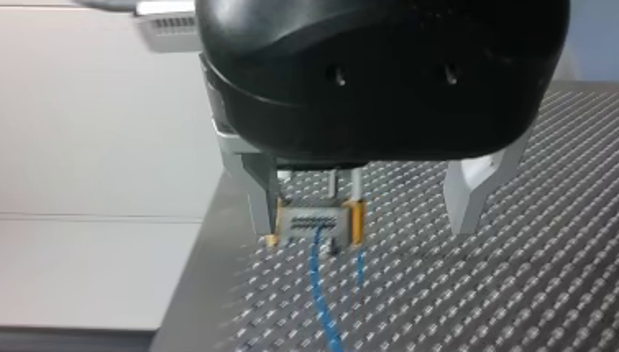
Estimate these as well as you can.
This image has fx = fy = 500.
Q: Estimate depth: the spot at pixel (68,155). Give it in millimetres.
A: 1590 millimetres
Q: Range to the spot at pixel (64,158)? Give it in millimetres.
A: 1598 millimetres
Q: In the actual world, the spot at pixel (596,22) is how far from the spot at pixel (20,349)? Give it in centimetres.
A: 132.0 centimetres
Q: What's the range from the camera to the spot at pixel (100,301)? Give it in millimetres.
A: 1408 millimetres
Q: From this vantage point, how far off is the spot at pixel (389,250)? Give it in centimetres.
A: 47.9 centimetres
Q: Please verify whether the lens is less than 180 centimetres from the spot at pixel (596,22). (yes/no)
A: yes
